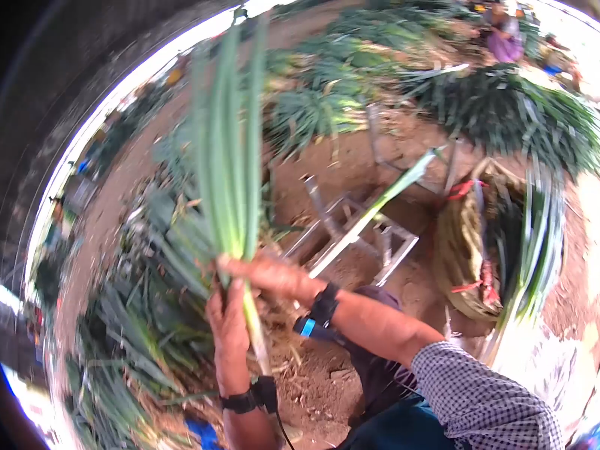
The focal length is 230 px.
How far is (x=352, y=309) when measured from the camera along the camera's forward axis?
33.5 centimetres

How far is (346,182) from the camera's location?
1.171 m

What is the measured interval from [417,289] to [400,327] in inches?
24.16

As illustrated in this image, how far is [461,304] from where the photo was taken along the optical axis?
649 millimetres

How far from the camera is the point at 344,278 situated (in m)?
0.928

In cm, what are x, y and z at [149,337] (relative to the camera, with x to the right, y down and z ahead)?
(-66.0, 46.2, 74.7)

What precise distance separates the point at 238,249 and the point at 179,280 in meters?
0.741

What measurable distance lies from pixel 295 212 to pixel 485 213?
878 mm

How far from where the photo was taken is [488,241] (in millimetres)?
606

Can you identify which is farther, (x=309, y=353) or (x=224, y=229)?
(x=309, y=353)

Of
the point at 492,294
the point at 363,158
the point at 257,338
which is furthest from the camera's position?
the point at 363,158

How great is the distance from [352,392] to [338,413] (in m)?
0.110

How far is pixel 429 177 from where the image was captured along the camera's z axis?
982mm

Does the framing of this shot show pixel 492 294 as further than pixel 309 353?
No

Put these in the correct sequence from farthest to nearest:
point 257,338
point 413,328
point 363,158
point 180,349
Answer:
point 363,158 → point 180,349 → point 257,338 → point 413,328

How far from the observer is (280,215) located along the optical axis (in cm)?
120.1

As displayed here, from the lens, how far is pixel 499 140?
0.877 metres

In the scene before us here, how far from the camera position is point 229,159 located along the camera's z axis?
33.4cm

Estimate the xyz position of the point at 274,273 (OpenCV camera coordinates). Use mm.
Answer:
(-40, 74, 350)

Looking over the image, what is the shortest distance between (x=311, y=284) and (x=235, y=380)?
0.202m

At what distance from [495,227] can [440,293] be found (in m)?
0.330

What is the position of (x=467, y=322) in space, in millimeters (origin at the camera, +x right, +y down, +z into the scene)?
(639, 383, 662)
